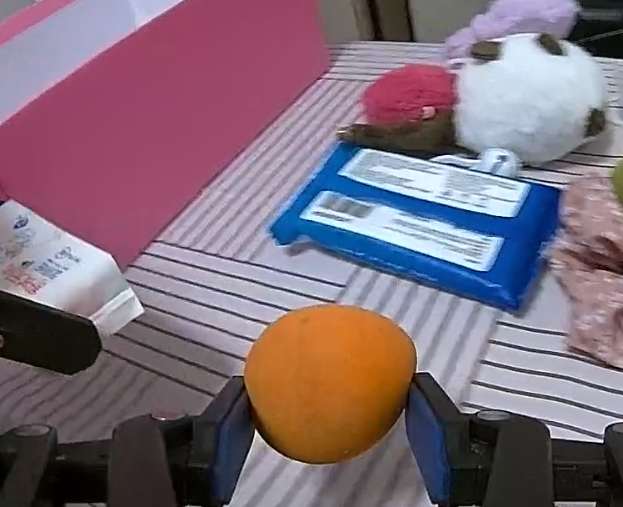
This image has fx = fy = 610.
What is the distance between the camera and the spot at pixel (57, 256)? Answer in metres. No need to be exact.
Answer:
The camera is 0.19 m from the spot at pixel (57, 256).
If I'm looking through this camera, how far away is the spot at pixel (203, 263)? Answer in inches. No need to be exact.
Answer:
Estimated at 12 in.
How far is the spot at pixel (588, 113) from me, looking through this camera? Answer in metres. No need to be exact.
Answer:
The depth is 0.28 m.
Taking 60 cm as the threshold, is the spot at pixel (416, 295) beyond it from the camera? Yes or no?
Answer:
no
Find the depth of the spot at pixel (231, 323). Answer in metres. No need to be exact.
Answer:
Roughly 0.28 m.
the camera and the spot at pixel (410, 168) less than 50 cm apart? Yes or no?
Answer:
yes
